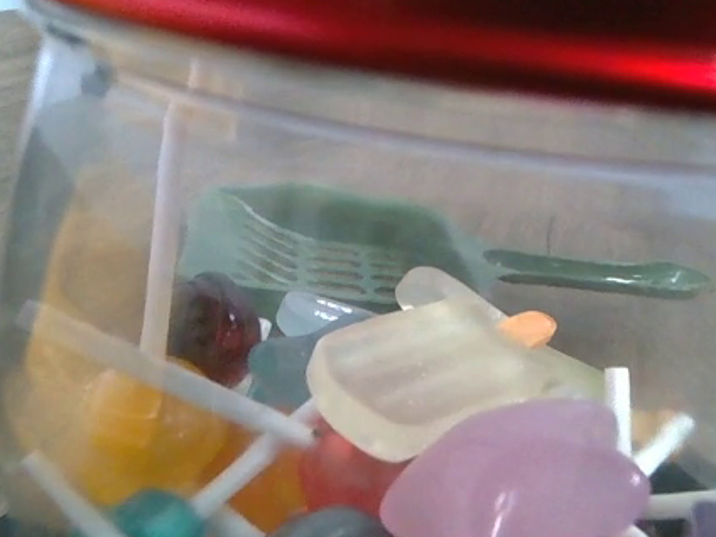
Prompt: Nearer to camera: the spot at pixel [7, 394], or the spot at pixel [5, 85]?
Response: The spot at pixel [7, 394]

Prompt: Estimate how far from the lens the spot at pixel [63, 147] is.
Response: 10.8in

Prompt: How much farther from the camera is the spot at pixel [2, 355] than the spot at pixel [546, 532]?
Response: 4.3in

